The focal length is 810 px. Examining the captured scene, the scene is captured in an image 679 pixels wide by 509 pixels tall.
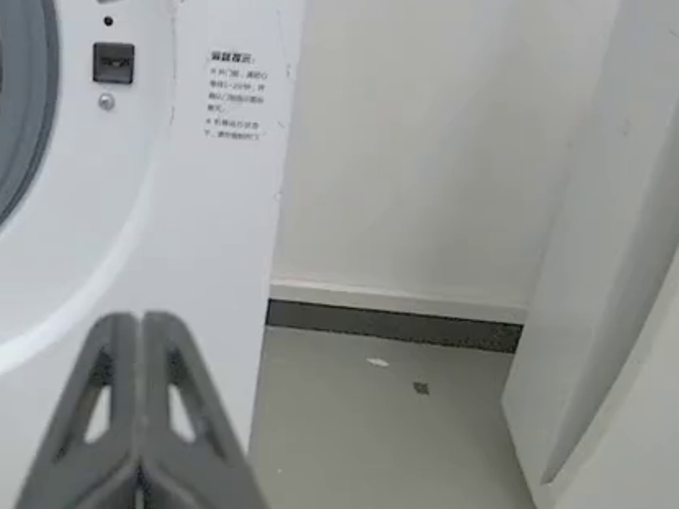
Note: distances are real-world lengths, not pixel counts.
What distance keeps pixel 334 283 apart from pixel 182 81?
26.59 inches

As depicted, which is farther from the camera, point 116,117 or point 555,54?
point 555,54

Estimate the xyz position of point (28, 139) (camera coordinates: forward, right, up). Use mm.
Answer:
(442, -177, 68)

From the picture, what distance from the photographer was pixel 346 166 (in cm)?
100.2

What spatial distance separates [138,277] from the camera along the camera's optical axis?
1.539ft

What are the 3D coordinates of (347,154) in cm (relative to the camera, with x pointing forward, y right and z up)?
(99.6, 0.6, 11.9)

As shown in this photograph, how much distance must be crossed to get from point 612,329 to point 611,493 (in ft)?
0.515

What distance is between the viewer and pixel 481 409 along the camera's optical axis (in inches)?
40.08

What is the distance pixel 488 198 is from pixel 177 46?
668mm

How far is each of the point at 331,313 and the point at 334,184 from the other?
0.179 meters

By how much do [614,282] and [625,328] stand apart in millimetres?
41

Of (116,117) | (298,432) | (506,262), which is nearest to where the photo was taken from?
(116,117)

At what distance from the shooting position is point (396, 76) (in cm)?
95.7

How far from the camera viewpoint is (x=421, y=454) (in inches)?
36.54

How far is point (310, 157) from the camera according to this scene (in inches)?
39.20

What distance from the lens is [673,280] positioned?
68.7 centimetres

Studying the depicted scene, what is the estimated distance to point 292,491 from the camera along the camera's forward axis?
836 mm

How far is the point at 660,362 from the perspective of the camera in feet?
2.339

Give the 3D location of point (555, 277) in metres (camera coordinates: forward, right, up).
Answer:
(0.867, 0.204, -0.023)

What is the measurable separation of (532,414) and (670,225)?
0.274m

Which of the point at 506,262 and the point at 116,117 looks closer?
the point at 116,117

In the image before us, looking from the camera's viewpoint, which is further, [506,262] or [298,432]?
[506,262]

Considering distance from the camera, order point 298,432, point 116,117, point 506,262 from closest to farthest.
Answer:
point 116,117, point 298,432, point 506,262
